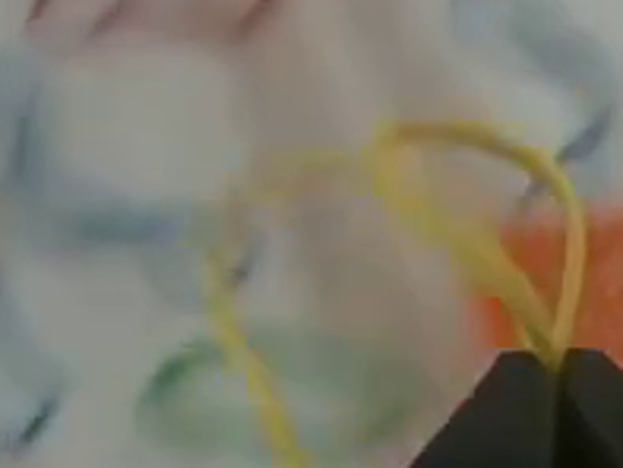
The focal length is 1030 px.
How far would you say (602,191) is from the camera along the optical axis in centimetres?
33.2

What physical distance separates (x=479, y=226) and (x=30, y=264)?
142 millimetres

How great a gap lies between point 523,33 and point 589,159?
0.06 m

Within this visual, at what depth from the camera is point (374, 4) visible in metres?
0.39

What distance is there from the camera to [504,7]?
0.38 metres

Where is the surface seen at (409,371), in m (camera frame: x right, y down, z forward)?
(0.030, 0.040, 0.304)

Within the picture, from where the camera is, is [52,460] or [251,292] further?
[251,292]

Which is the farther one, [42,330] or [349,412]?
[42,330]

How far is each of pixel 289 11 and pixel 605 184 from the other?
0.14 m

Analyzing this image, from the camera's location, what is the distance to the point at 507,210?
1.080 ft

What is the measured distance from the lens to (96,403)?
0.31 metres

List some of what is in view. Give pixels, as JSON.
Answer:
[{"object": "yellow band", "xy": [384, 226]}]

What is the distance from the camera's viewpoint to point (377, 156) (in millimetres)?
347

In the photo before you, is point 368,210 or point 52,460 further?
point 368,210

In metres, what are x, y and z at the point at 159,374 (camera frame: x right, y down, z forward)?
(-0.043, 0.041, 0.312)

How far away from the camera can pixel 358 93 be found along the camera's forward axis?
0.36 meters

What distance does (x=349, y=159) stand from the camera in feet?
1.14

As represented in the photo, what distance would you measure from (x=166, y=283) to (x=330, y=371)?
0.06 meters
